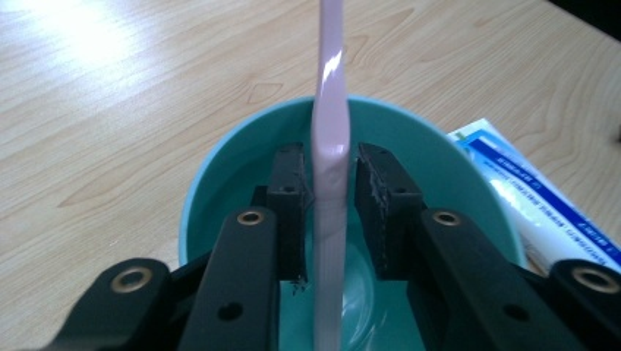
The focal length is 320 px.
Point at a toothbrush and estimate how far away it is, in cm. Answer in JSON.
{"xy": [330, 110], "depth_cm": 9.1}
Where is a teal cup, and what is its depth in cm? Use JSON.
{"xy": [380, 328], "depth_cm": 14.8}
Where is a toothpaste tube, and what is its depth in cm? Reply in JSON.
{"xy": [561, 237], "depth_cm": 17.4}
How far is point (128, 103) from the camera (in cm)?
21.0
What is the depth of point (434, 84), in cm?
26.0
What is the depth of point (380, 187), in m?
0.08
